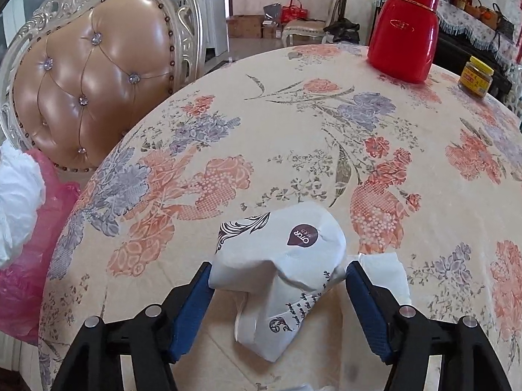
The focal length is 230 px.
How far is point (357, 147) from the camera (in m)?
0.217
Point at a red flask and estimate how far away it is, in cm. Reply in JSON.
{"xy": [404, 40], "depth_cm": 28.6}
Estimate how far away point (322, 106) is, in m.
0.258
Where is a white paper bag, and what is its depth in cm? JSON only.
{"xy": [284, 256], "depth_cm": 9.6}
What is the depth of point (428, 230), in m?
0.165
